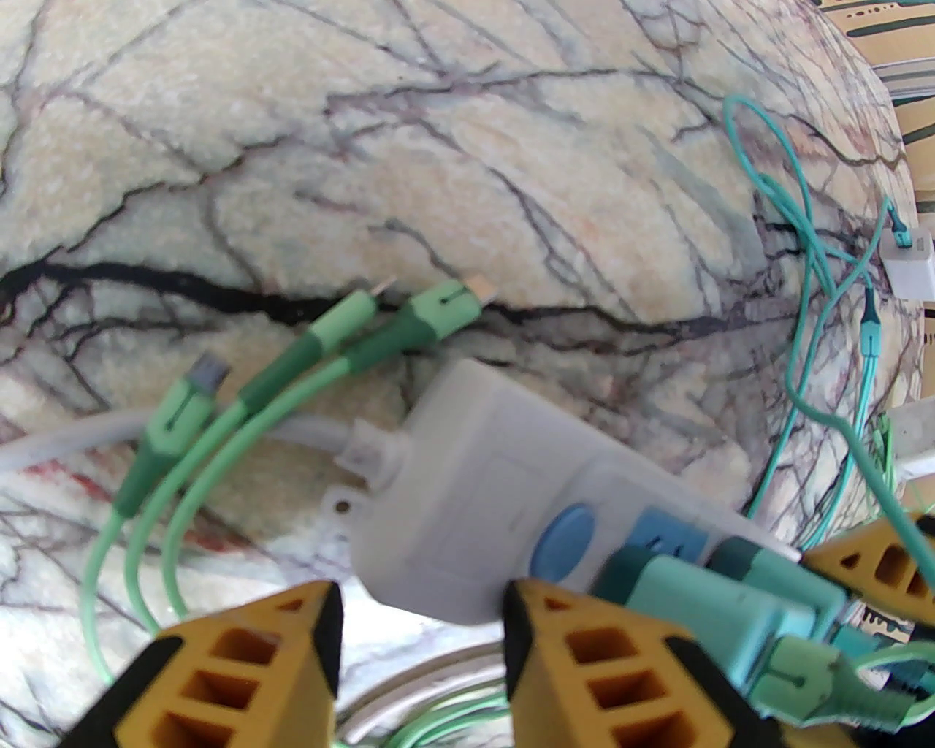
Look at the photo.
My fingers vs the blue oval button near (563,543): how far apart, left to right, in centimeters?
Right by 3.4 centimeters.
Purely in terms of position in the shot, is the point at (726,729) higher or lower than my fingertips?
Lower.
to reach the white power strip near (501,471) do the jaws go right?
Yes.
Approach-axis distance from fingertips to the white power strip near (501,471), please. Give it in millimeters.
6 millimeters.
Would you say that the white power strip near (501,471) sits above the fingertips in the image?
Yes.
